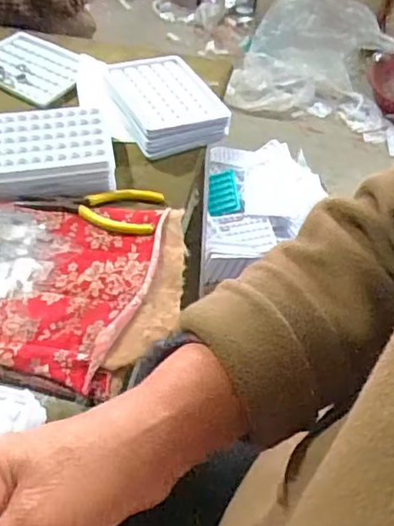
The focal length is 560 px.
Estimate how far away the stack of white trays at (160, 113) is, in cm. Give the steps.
Opposite edges: (125, 126), (219, 97)
True size ≈ 10.2 cm
Size in pixels = √((219 − 125)² + (126 − 97)²) = 98 px
Distance = focal length × true size ÷ size in pixels = 560 × 10.2 ÷ 98 = 58.3 cm
